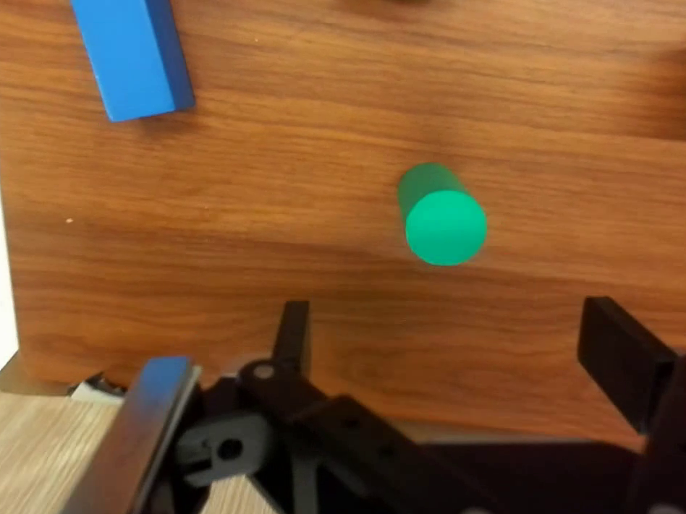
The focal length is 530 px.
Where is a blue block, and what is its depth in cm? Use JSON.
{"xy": [132, 58], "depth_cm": 20.6}
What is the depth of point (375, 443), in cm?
8.6
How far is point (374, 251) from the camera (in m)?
0.26
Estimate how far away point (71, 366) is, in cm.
28.8
